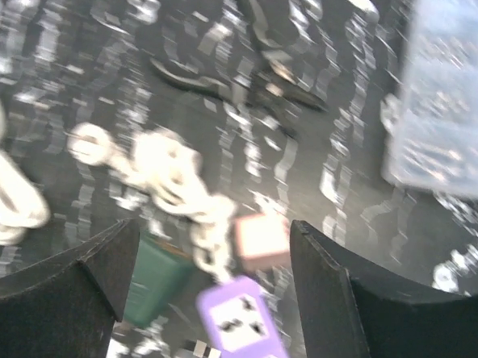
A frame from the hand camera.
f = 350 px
Operator: Should the robot shift its gripper right or left to make more space between the gripper and the purple power strip?
Robot: left
Operator: Relative to the green adapter, which way is the plug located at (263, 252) in the photo: right or left?
Robot: right
Operator: Image-space vertical direction needed to move the purple power strip onto the plug: up or down?
Robot: up
